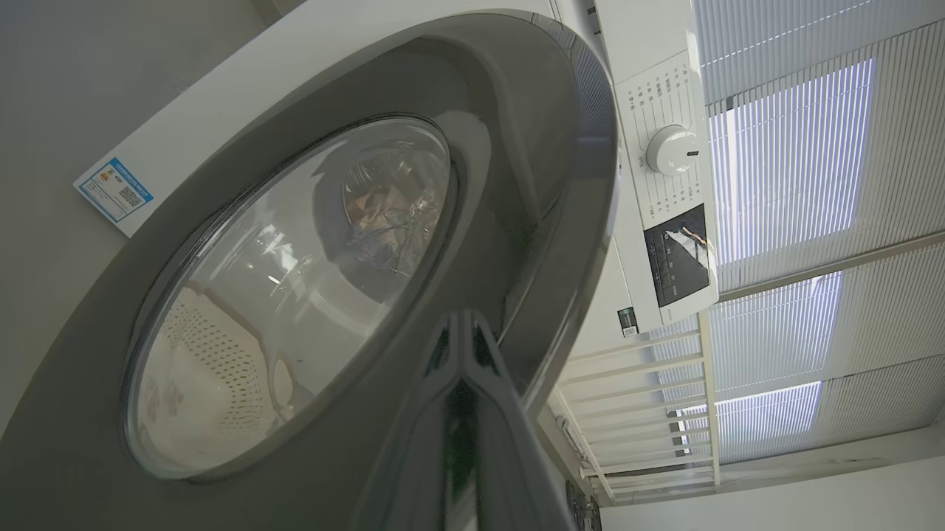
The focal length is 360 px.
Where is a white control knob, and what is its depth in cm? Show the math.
Pixel: (674, 144)
Endpoints: (663, 174), (683, 127)
Span in pixels = sqrt((683 - 663)**2 + (174 - 127)**2) = 51 px
Actual span ~ 5.0 cm
Distance from the camera = focal length * actual span / span in pixels = 360 * 5.0 / 51 = 35.3 cm
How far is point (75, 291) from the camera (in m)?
0.46
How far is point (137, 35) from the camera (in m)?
0.62
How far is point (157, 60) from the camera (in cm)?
64.9
